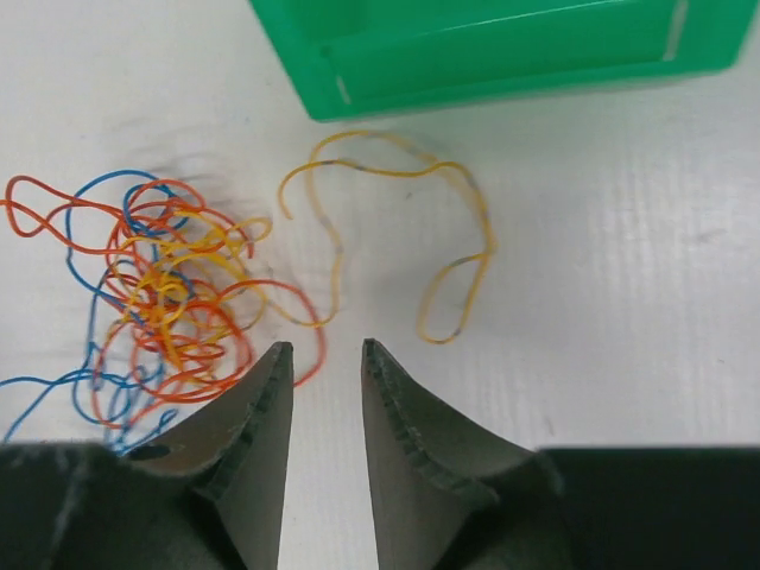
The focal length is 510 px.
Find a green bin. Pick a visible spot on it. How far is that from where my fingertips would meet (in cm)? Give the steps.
Where the fingertips would meet: pixel (320, 343), depth ≈ 14.9 cm
Green bin: pixel (380, 56), depth ≈ 14.9 cm
Ahead = object depth - fingertip depth = 14.9 - 14.9 = 0.0 cm
Right of the fingertips ≈ 1.8 cm
Down from the fingertips ≈ -8.4 cm
Straight-line distance = √(ahead² + right² + down²) = √(0.0² + 1.8² + (-8.4)²) = 8.6 cm
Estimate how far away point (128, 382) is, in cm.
27.3
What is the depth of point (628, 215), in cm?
16.8
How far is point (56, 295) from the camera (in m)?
0.284
